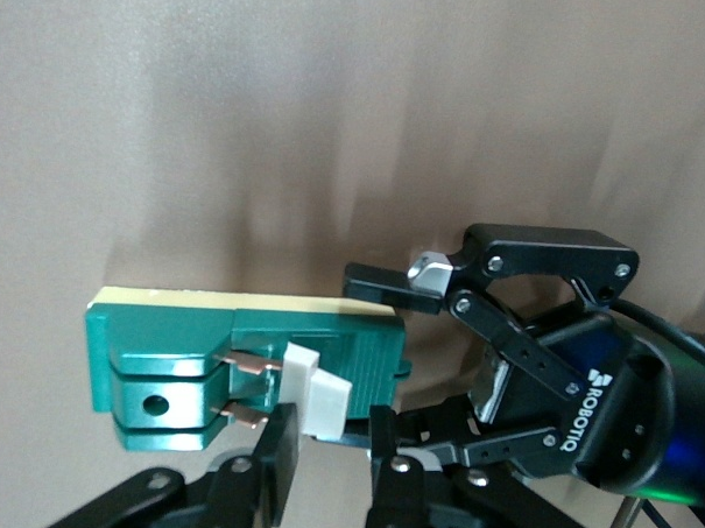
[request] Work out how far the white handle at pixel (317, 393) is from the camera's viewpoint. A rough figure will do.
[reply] About 15 centimeters.
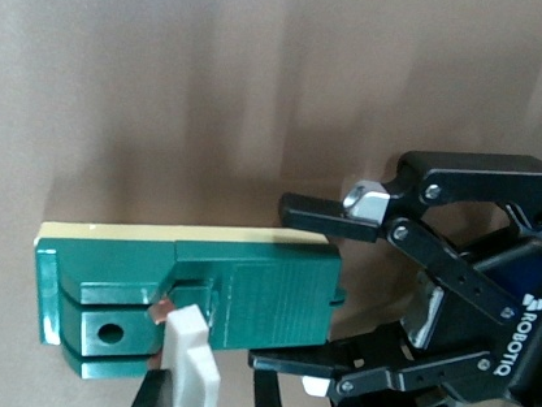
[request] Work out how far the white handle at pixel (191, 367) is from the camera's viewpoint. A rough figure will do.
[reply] About 15 centimeters.
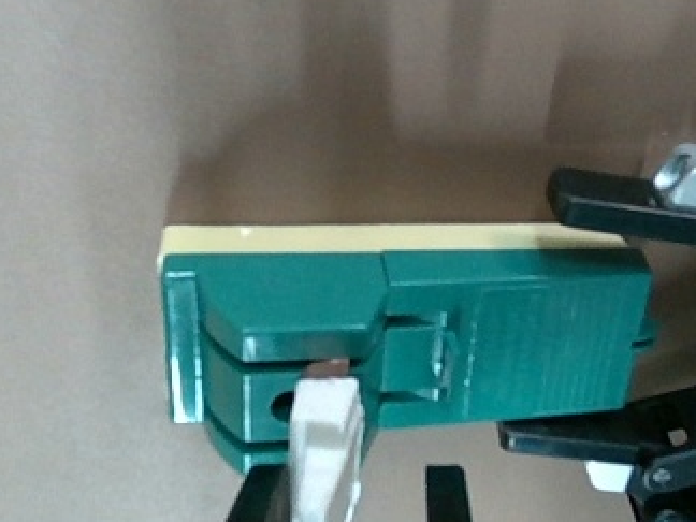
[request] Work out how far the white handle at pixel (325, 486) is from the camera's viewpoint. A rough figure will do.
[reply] About 15 centimeters.
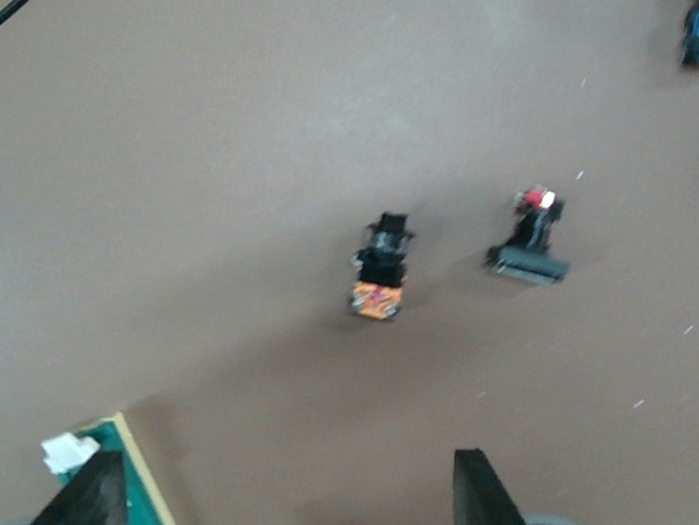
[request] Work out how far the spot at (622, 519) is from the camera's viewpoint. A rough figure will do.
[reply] About 46 centimeters.
